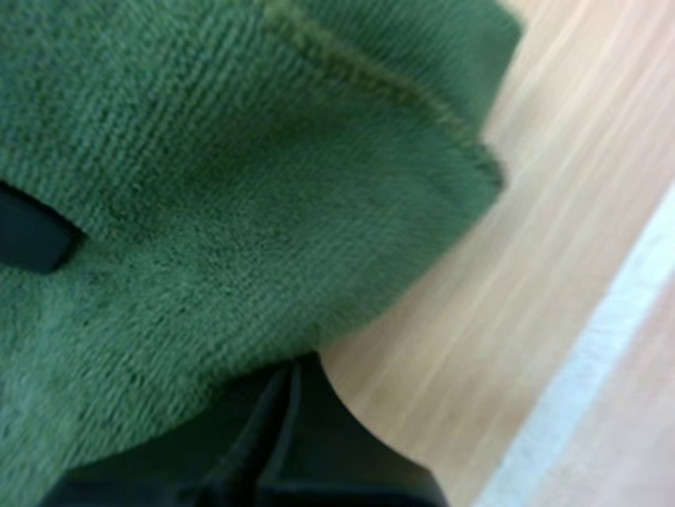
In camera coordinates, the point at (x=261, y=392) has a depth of 8.5 centimetres.
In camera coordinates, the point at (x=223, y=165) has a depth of 9.7 centimetres.
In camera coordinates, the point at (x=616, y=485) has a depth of 11.0 centimetres.
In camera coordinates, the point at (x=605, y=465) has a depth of 11.1 centimetres.
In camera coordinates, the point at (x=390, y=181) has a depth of 9.4 centimetres.
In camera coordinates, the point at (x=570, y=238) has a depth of 11.9 centimetres.
